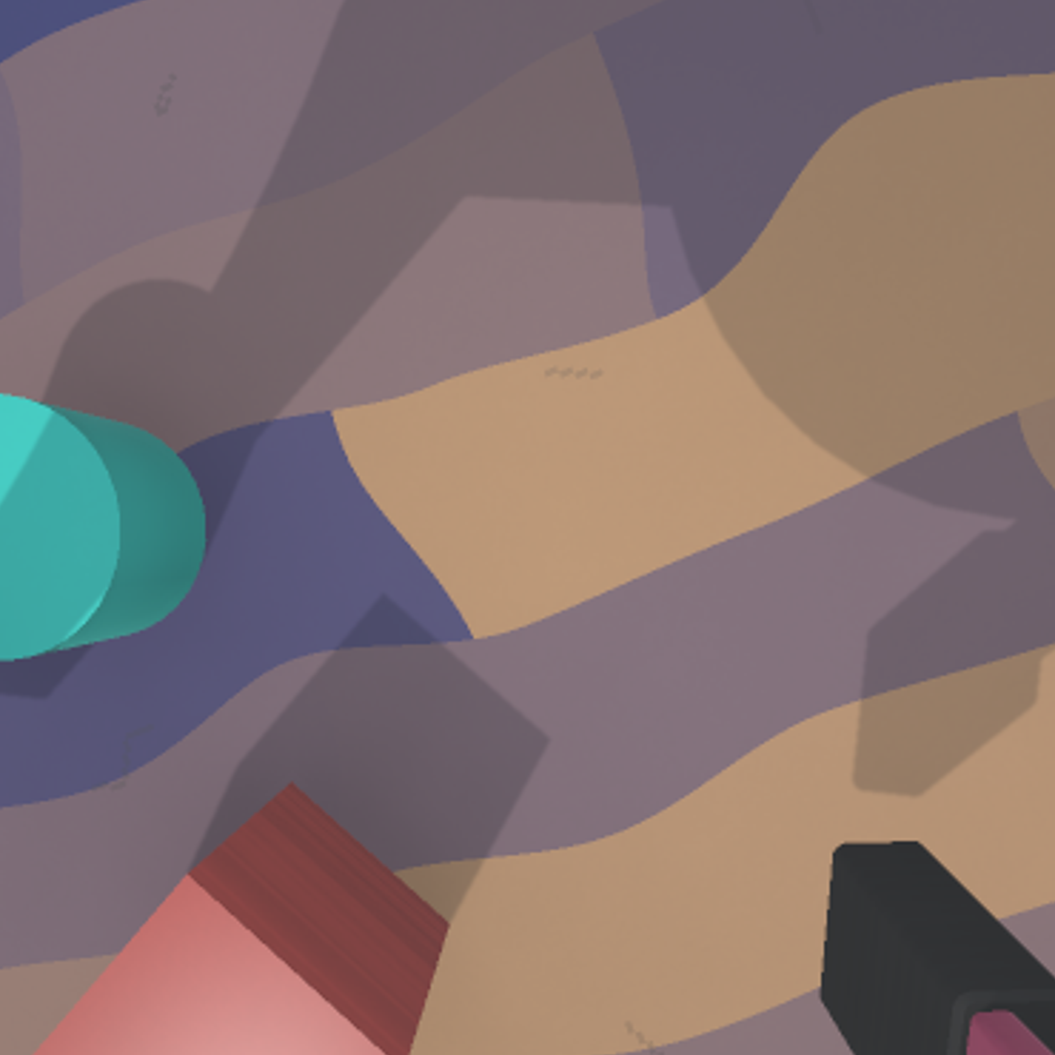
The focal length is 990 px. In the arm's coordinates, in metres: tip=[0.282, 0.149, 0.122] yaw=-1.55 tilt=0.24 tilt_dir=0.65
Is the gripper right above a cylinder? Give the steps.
Cylinder: pixel (32, 528)
Going straight down, the gripper lands at: (349, 835)
Offset right in the image ≈ -0.024 m
Offset up in the image ≈ 0.036 m
Image right, in the arm's axes = (cos(yaw), sin(yaw)) = (cos(-1.55), sin(-1.55)) = (0.021, -1.000)
Image up, in the arm's axes = (-sin(yaw), cos(yaw)) = (1.000, 0.021)
Move = offset right * image right + offset up * image up = -0.024 * (0.021, -1.000) + 0.036 * (1.000, 0.021) = (0.035, 0.025) m
Goal = tip + move = (0.282, 0.149) + (0.035, 0.025) = (0.317, 0.174) m
Distance to move = sqrt(0.035^2 + 0.025^2) = 0.043 m
Lined up (within 0.02 m)? 0.043 >= 0.02, so no
